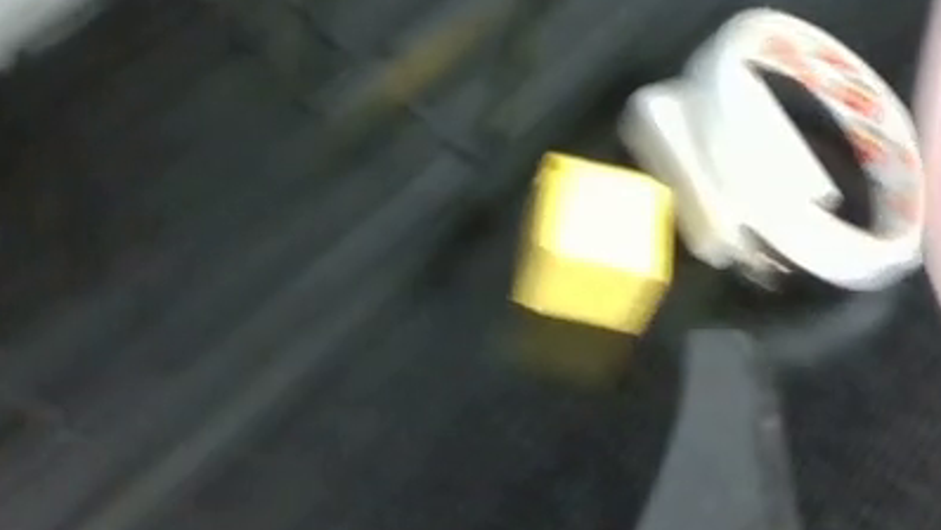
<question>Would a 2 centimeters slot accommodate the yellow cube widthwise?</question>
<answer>nope</answer>
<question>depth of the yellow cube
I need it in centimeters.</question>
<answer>46.4</answer>
